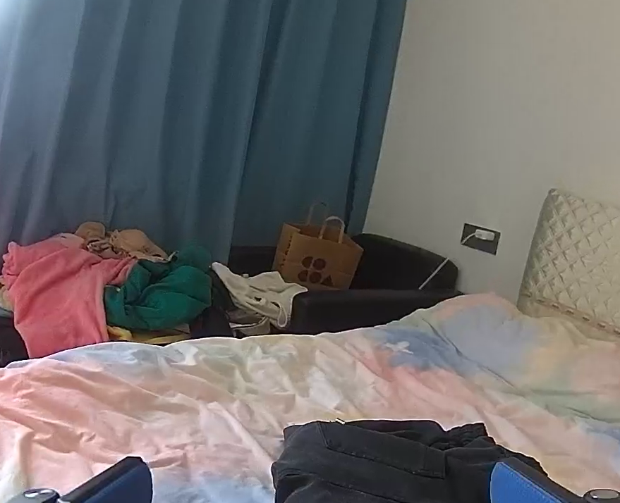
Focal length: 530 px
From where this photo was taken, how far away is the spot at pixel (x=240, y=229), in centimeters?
Its depth is about 206.1 cm.
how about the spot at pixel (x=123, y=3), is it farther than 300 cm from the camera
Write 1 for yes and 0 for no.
0
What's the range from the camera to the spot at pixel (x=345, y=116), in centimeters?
Its depth is about 221.3 cm.
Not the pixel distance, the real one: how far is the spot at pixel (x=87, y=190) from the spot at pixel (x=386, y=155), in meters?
Somewhere around 1.262 m.
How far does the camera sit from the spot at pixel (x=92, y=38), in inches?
That's 63.0 in.
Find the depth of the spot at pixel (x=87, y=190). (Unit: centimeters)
Approximately 172.8 cm.
